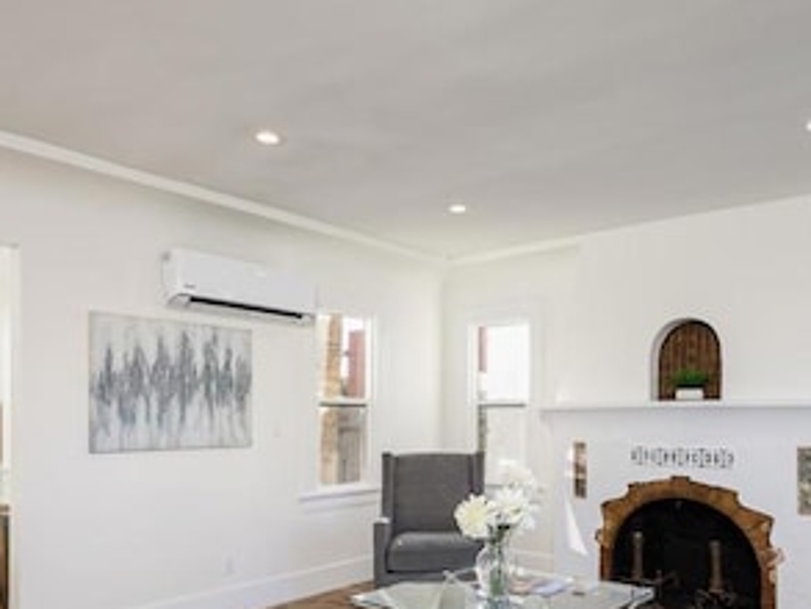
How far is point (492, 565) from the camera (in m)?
3.074
